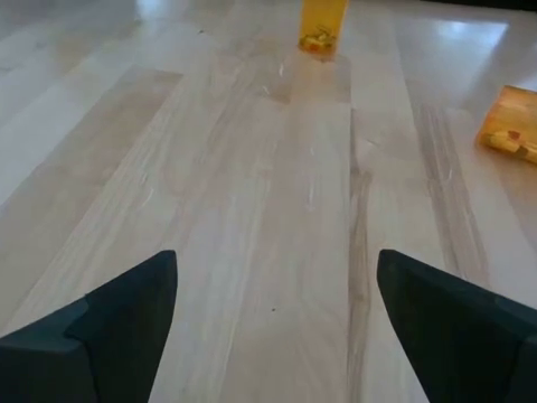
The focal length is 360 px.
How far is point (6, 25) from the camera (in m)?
0.362
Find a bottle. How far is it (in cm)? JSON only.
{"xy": [314, 18], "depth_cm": 32.9}
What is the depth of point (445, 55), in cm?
35.2
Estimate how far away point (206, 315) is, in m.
0.156
